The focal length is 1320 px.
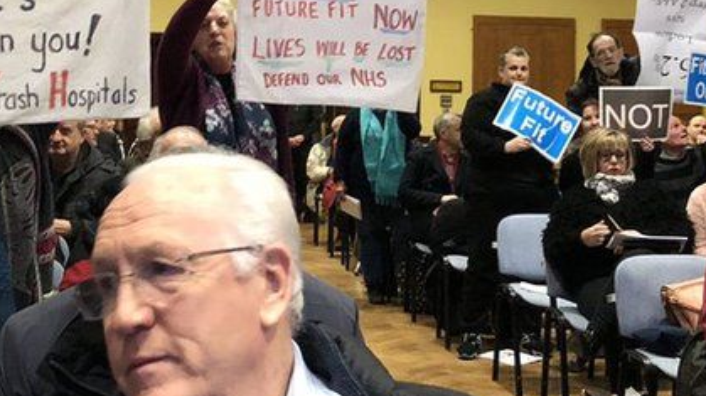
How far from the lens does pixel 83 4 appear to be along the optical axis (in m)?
3.91

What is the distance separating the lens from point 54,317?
208 cm

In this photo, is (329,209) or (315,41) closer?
(315,41)

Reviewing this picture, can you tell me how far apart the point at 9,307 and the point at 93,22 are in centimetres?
113

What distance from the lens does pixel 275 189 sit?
1.58 metres

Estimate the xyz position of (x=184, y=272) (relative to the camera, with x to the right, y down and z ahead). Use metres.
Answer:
(-0.19, 0.08, 1.48)

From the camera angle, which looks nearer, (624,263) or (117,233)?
(117,233)

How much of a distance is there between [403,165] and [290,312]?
7.91 metres

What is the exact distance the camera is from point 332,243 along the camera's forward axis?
13.6 meters

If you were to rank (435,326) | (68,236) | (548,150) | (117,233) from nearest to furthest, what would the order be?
(117,233), (68,236), (548,150), (435,326)

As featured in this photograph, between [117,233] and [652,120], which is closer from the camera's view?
[117,233]

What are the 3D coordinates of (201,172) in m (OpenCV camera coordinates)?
(-0.18, -0.03, 1.54)

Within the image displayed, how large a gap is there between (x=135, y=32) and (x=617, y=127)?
3704mm

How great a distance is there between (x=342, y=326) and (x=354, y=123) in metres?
7.83

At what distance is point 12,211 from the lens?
3695 millimetres

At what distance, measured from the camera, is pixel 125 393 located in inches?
59.1

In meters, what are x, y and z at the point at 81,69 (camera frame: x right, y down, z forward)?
(-0.80, -0.38, 3.89)

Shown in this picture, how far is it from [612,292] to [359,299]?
4.78 m

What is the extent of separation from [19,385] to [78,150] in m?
4.37

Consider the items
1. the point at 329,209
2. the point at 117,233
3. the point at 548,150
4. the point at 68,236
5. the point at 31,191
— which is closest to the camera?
the point at 117,233

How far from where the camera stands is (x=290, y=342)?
1.59m

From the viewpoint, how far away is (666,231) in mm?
5861

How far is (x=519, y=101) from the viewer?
6.89 metres
